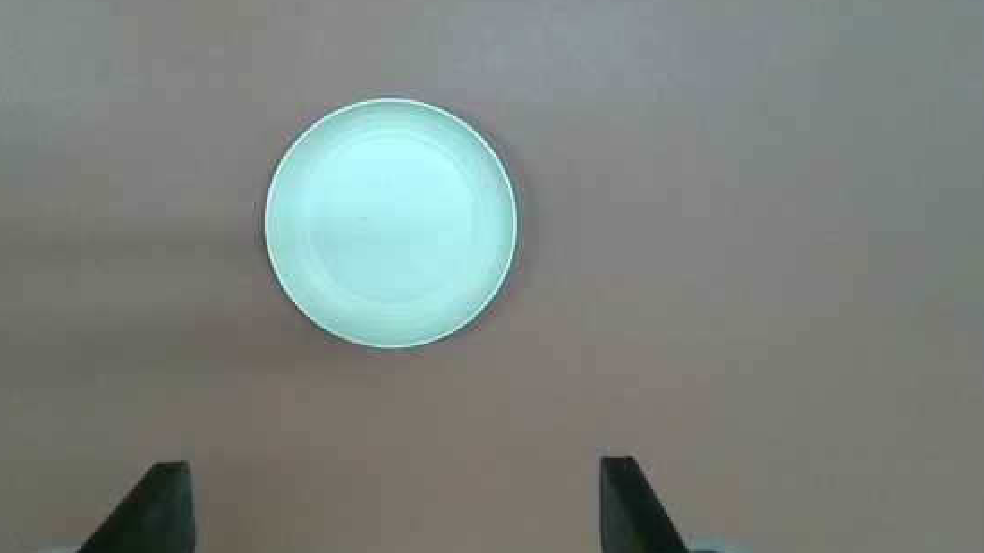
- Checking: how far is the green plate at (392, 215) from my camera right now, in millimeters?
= 635
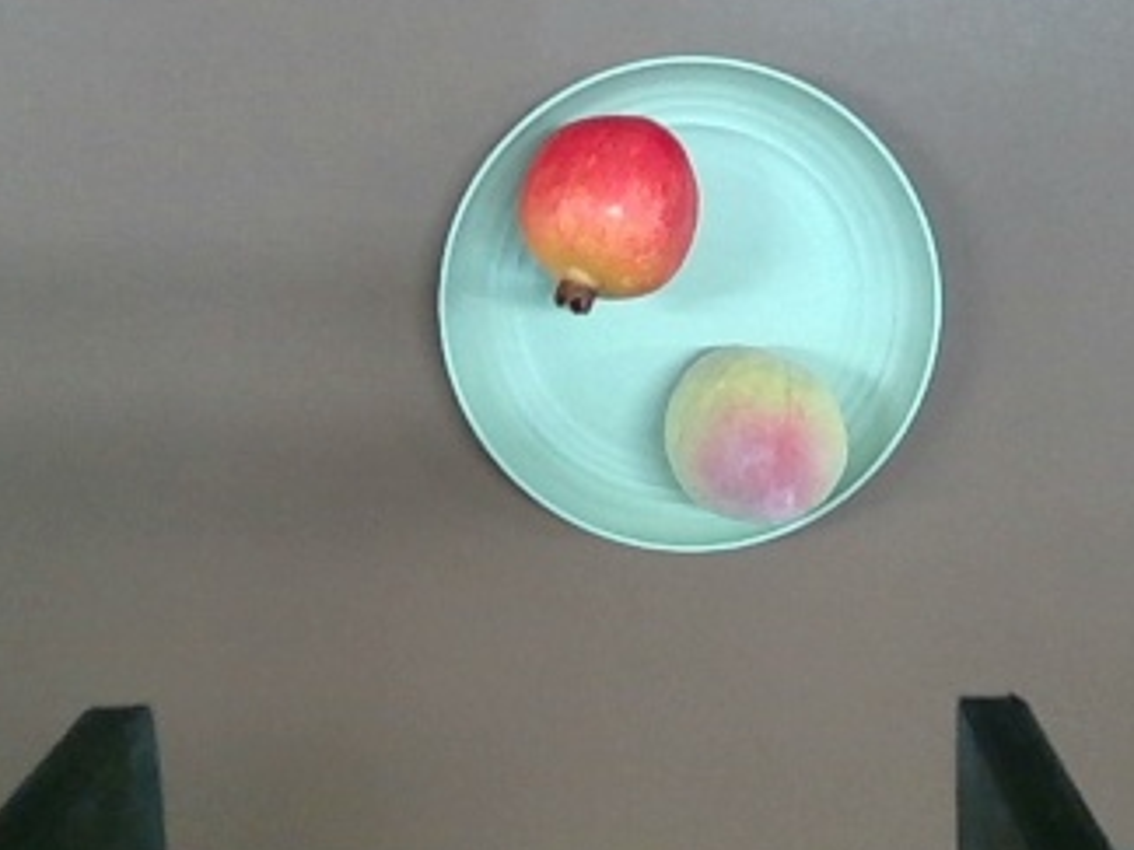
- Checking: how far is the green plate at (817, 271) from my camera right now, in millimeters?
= 622
